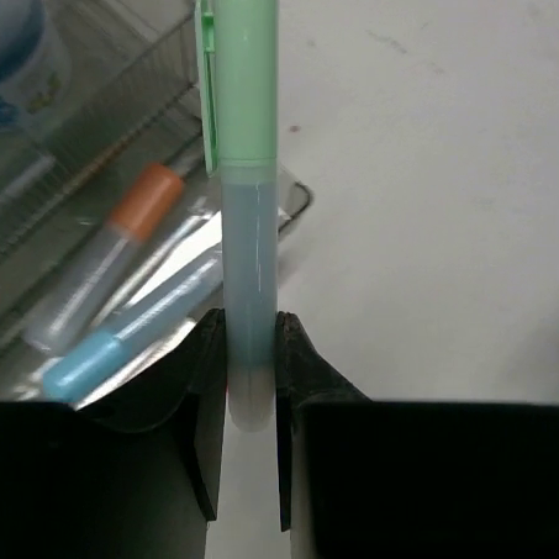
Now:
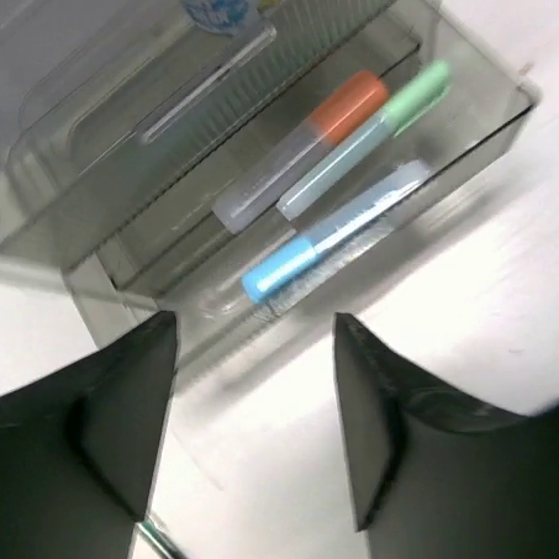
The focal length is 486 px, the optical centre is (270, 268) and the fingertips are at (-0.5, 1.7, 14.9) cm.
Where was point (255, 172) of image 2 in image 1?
[64, 289]
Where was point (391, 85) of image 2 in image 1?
[187, 170]
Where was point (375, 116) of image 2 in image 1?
[180, 206]
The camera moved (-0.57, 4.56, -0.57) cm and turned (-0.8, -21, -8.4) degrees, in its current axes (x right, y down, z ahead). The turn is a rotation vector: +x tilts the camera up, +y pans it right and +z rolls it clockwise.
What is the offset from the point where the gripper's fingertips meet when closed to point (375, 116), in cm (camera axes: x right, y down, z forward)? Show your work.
Same point in image 1: (180, 206)
Lens distortion: small
Without the rotation = (180, 206) rotated by (0.8, 21, 8.4) degrees = (370, 199)
Disparity in y = 199 − 116 = 83 px
Pixels from centre = 199 − 268 = -69 px
Depth = (focal length × move down − pixels from centre × move ahead) / disparity = (486 × 4.56 − (-69) × (-0.57)) / 83 = (2216.16 − 39.33) / 83 = 2176.83 / 83 = 26.2 cm
Right of the camera = (x − centre x) × depth / focal length = (375 − 270) × 26.2 / 486 = 5.7 cm
Down from the camera = (y − centre y) × depth / focal length = (116 − 268) × 26.2 / 486 = -8.2 cm
Offset = (right, down, depth) − fingertips = (5.7, -8.2, 26.2) − (-0.5, 1.7, 14.9) = (6.2, -9.9, 11.3) cm
Between the fingers? no
